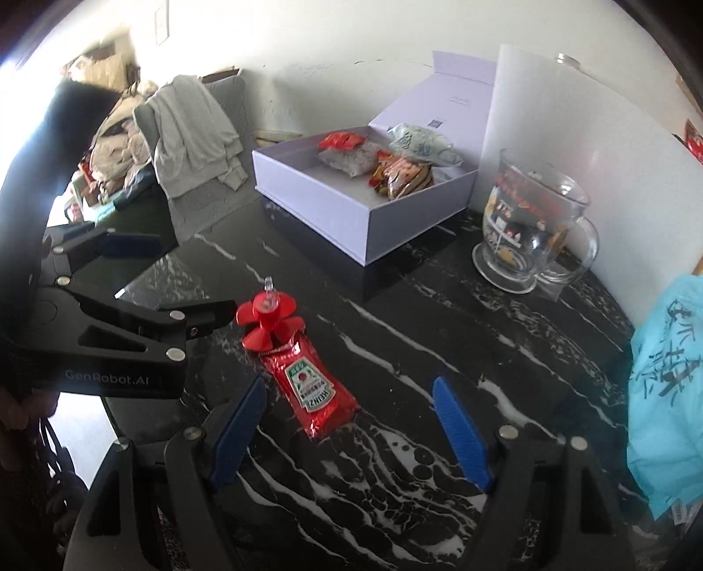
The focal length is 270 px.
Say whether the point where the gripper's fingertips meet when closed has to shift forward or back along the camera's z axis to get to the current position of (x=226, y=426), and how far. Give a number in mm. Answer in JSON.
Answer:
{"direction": "back", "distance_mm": 55}

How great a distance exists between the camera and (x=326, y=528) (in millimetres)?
115

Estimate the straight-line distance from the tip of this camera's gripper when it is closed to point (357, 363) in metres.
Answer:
0.058

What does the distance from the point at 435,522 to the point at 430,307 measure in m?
0.165

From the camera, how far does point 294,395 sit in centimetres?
16.3

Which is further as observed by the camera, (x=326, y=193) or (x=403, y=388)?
(x=326, y=193)

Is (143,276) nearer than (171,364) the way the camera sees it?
No

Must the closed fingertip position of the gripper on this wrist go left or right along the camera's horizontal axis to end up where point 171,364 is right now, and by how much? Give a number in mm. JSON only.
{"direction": "left", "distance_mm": 63}

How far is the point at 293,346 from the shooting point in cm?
18.4

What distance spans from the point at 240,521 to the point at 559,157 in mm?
465

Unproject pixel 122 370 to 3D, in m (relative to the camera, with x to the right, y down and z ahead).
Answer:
(-0.076, 0.022, 0.065)

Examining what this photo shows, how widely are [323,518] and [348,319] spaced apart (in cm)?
14.4

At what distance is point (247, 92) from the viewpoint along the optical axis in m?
0.811

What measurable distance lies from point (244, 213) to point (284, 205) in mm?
54

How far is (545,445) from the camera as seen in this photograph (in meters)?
0.062

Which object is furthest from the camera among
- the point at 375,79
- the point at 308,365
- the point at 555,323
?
the point at 375,79

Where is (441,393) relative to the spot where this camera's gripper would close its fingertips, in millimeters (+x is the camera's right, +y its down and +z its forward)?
(37, 0, -26)

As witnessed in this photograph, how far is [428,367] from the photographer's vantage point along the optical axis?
0.184m

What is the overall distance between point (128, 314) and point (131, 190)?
0.936 meters

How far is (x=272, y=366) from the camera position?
0.176 metres

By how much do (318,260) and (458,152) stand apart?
26.0cm

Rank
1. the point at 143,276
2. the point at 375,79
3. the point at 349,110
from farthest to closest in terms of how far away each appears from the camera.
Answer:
the point at 349,110, the point at 375,79, the point at 143,276

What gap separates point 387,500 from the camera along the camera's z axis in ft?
0.417

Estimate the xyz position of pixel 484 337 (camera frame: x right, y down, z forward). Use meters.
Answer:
(0.110, 0.027, 0.201)

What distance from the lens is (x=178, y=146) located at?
59.6cm

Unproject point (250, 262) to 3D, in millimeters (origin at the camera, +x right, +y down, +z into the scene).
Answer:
(-97, -41, 250)
